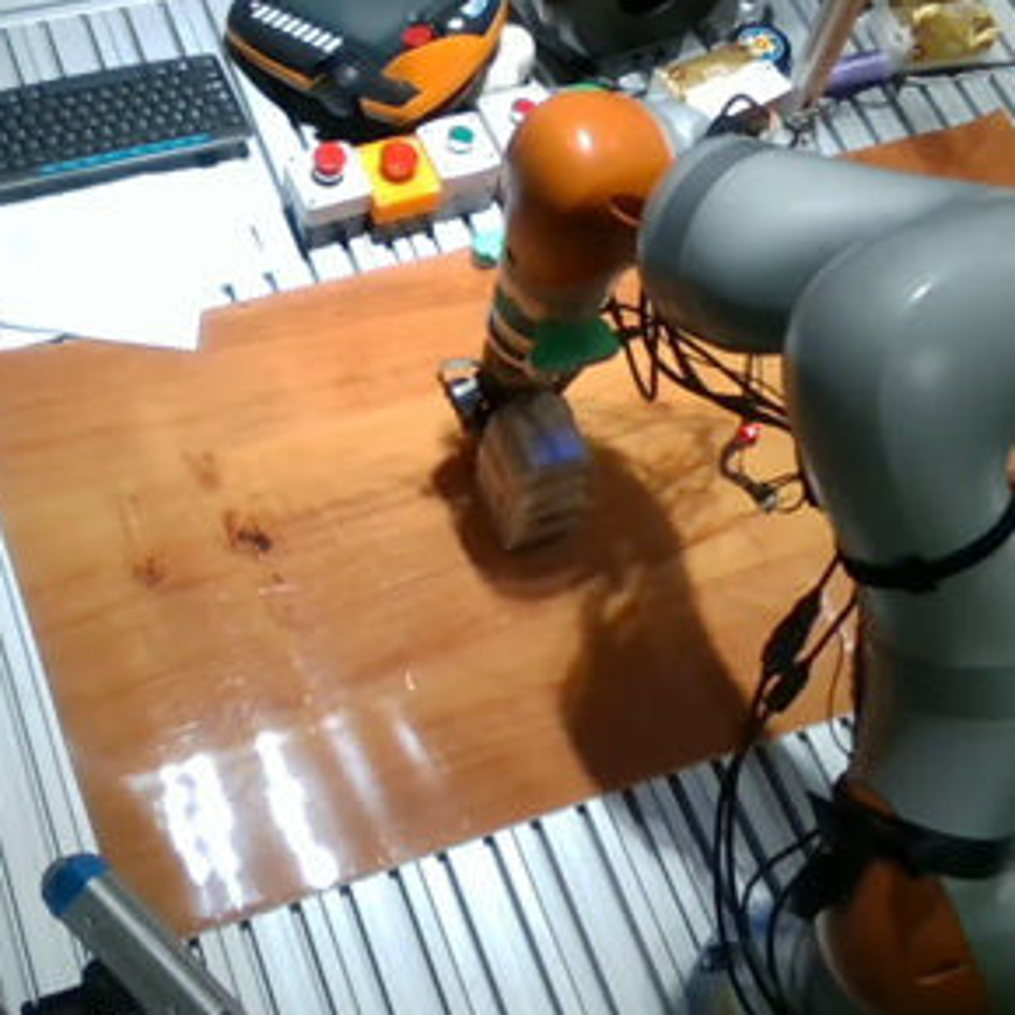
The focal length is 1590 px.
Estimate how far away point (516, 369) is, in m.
1.384
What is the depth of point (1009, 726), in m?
0.910
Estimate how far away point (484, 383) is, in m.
1.427
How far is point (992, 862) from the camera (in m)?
0.935
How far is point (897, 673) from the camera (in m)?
0.937
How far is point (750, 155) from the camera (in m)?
1.009
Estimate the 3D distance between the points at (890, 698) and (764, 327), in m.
0.243
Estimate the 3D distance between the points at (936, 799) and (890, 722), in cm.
5.2
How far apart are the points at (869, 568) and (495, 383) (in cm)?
57.0
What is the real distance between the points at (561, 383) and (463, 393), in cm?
10.6
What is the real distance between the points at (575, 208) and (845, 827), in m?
0.473
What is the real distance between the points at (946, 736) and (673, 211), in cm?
36.9
